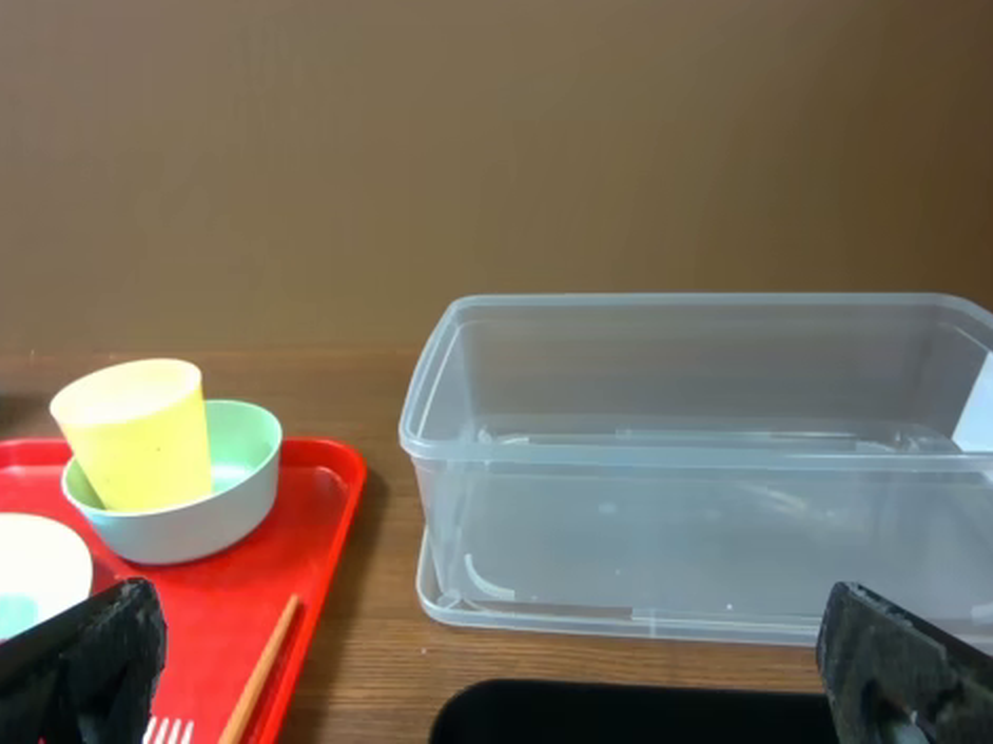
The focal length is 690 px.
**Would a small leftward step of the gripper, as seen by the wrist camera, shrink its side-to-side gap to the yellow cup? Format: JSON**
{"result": "yes"}

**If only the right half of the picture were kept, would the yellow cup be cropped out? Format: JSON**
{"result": "yes"}

